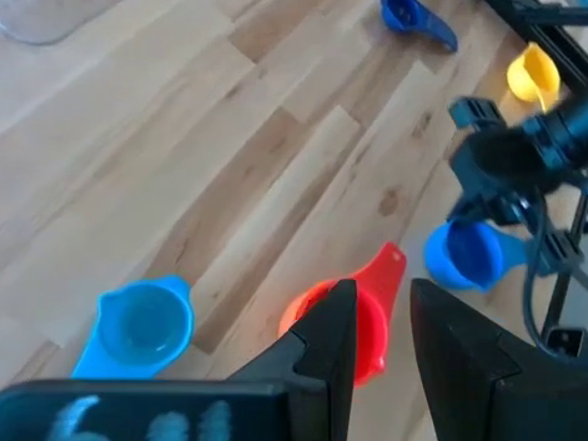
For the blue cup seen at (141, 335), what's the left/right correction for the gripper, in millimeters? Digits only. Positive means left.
+167
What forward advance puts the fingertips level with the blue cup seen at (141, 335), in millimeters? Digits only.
158
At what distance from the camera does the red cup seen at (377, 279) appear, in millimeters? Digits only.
334
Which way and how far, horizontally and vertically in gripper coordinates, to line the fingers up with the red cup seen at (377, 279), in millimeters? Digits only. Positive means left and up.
-11, -98
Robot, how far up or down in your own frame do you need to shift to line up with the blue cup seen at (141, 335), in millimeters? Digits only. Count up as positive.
-123
